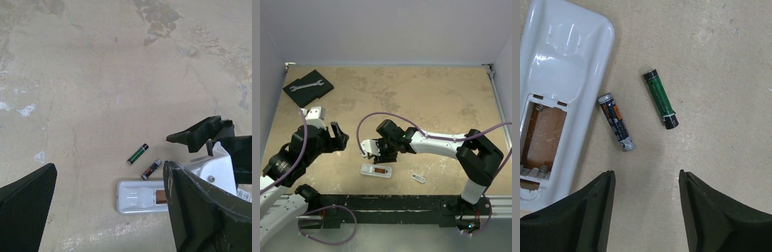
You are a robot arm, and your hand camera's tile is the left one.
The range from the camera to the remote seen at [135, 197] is 0.338 metres.
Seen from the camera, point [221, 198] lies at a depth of 0.087 metres.
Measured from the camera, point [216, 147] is 0.230 metres away.
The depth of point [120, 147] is 0.364 metres.
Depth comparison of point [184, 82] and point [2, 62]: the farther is point [184, 82].
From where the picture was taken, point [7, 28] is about 0.331 metres away.
